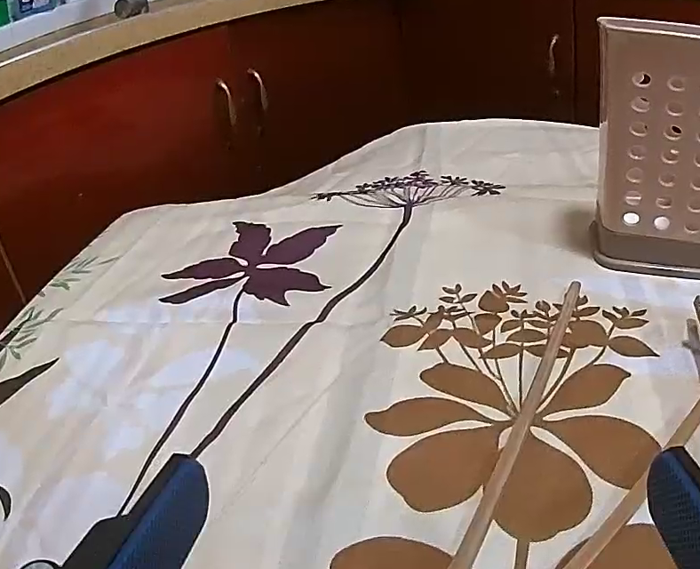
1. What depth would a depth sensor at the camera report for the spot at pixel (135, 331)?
330 millimeters
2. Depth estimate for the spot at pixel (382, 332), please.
289 millimeters
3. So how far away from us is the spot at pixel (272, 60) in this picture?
798 millimeters
